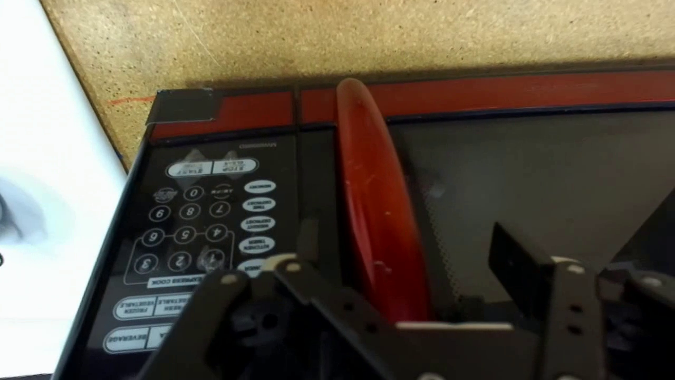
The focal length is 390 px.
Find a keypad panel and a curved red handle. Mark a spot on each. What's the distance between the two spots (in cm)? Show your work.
Keypad panel: pixel (211, 227), depth: about 19.6 cm
Curved red handle: pixel (377, 196), depth: about 15.6 cm
Difference in the image plane: about 8.2 cm
Depth difference = 19.6 - 15.6 = 4.0 cm
Straight-line distance = sqrt(difference in the image plane^2 + depth difference^2) = sqrt(8.2^2 + 4.0^2) = 9.1 cm
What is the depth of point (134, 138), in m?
0.336
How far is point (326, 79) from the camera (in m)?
0.309
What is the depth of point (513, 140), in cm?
24.5
